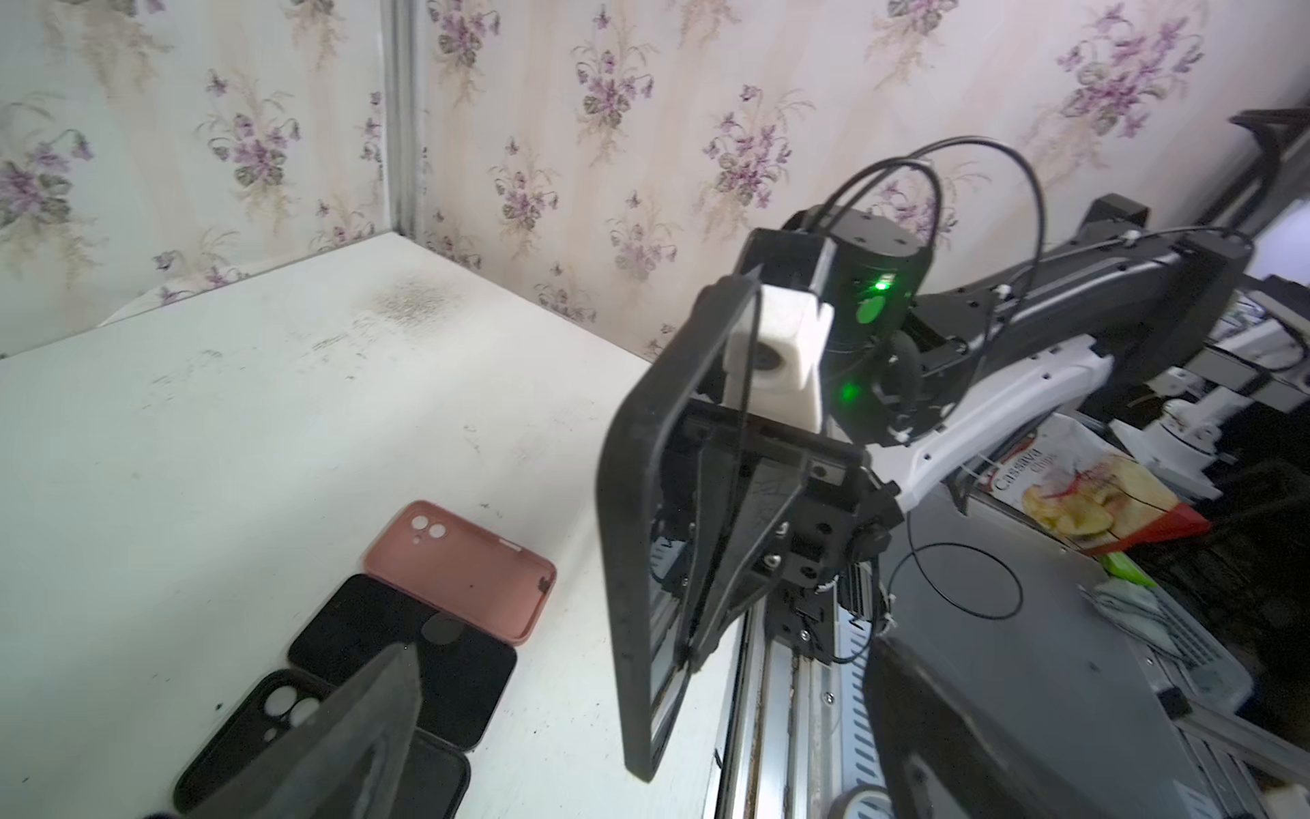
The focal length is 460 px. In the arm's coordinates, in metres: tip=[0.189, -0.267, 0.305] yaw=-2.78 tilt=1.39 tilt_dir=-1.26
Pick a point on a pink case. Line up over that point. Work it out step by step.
Pink case: at (461, 567)
Going straight down, the gripper lands: below the image
Offset right in the image ≈ -0.087 m
Offset up in the image ≈ 0.196 m
Image right, in the arm's axes = (cos(yaw), sin(yaw)) = (cos(-2.78), sin(-2.78)) = (-0.935, -0.354)
Image up, in the arm's axes = (-sin(yaw), cos(yaw)) = (0.354, -0.935)
Move = offset right × image right + offset up × image up = -0.087 × (-0.935, -0.354) + 0.196 × (0.354, -0.935) = (0.151, -0.152) m
New position = tip + move = (0.189, -0.267) + (0.151, -0.152) = (0.340, -0.419) m
Length of the move = √(0.151² + (-0.152)²) = 0.214 m
Lined up before the move (within 0.02 m)? 0.214 ≥ 0.02, so no
